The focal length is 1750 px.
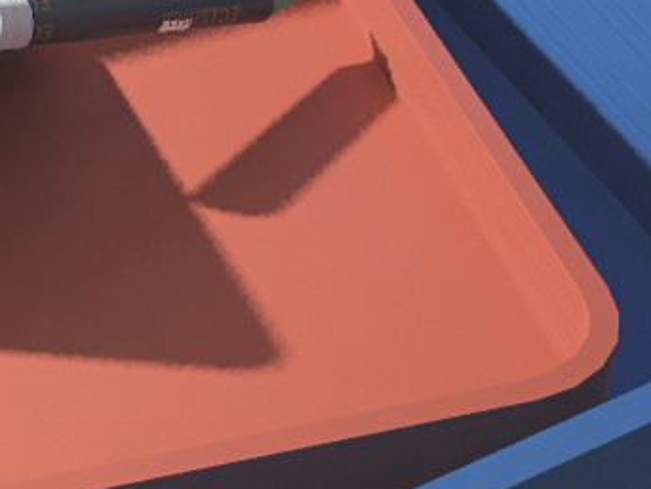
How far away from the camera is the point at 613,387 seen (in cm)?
58.7

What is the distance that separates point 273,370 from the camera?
1.642 ft

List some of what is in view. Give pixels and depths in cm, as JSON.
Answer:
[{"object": "marker", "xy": [126, 10], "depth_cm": 55.8}, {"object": "tray", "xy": [90, 269], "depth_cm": 53.4}]

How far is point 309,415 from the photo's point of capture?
486mm

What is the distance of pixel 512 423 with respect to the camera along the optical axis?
17.74 inches

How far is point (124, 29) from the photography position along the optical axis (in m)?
0.561

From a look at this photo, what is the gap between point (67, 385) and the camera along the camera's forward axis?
19.43 inches

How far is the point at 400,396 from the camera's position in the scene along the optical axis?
493mm

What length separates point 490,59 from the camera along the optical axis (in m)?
0.694
